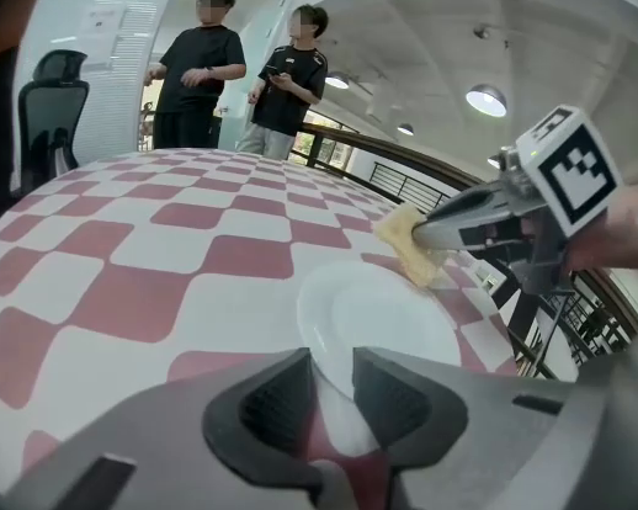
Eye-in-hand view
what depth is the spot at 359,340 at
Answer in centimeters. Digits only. 13.1
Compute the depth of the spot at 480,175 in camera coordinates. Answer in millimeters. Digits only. 3745
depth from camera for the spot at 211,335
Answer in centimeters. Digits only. 10.6
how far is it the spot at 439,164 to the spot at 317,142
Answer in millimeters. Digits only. 843
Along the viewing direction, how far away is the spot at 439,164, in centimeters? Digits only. 60.6
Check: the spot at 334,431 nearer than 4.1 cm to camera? no
